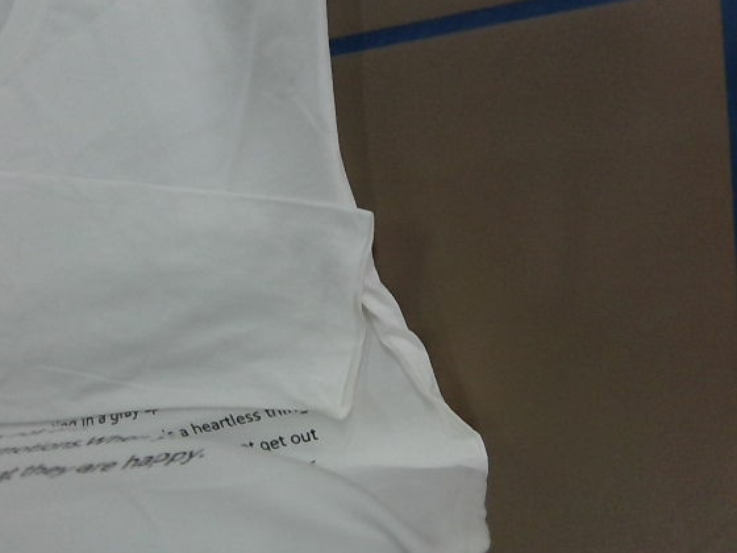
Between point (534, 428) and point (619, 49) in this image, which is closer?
point (619, 49)

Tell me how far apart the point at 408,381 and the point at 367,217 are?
9.7cm

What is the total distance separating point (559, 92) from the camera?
33.4 cm

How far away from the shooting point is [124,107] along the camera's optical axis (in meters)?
0.377

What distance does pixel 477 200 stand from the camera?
13.87 inches

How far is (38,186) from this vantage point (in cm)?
38.8

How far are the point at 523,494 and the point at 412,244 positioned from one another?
0.541ft

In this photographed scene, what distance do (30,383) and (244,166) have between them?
0.625 ft

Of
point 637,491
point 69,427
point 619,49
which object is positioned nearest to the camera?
point 619,49

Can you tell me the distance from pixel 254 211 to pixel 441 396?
15.3cm

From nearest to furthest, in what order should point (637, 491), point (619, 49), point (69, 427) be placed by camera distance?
point (619, 49), point (637, 491), point (69, 427)

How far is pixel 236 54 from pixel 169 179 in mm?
85

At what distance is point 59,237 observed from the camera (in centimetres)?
38.5

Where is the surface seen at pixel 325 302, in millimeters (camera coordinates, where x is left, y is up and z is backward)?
(25, -15, -358)

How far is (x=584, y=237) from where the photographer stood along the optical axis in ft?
1.115

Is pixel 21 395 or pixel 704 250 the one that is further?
pixel 21 395

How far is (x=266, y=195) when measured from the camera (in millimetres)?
365

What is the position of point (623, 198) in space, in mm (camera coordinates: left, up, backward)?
(-140, 43, -332)

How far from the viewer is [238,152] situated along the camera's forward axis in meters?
0.369

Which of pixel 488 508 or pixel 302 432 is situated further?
pixel 488 508

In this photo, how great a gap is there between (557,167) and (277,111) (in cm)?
16.7

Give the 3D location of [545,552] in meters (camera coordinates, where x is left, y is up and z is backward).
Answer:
(-0.107, -0.167, -0.366)

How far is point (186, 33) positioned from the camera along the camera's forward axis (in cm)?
36.8
